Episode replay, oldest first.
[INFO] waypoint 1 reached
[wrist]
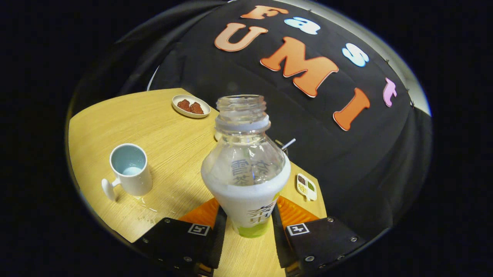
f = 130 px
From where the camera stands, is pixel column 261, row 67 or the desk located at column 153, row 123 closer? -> Closer: the desk located at column 153, row 123
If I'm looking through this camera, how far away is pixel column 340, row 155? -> Roughly 630 mm.
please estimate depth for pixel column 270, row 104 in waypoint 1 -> Pixel column 270, row 104 in waypoint 1 sits about 632 mm away.
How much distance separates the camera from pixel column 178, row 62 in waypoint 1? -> Roughly 637 mm from the viewpoint.
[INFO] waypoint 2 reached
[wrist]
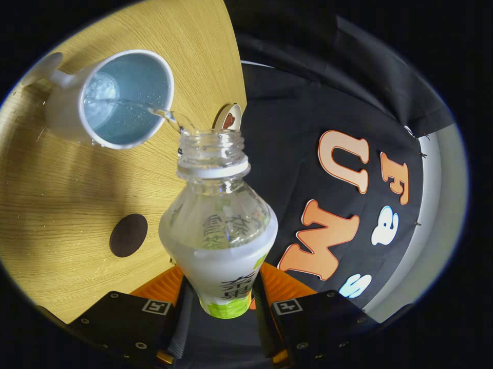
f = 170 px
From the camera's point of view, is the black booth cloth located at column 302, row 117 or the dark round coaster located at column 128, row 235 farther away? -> The more distant is the black booth cloth.
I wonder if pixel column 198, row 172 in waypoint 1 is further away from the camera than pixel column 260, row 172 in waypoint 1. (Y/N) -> Y
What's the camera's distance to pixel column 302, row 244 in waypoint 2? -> I'd estimate 615 mm.
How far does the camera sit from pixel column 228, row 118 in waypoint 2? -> 526 mm or so.
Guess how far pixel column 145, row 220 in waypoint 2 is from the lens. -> 327 mm from the camera.
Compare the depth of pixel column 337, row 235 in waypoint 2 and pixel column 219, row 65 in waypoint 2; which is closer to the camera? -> Closer: pixel column 219, row 65 in waypoint 2
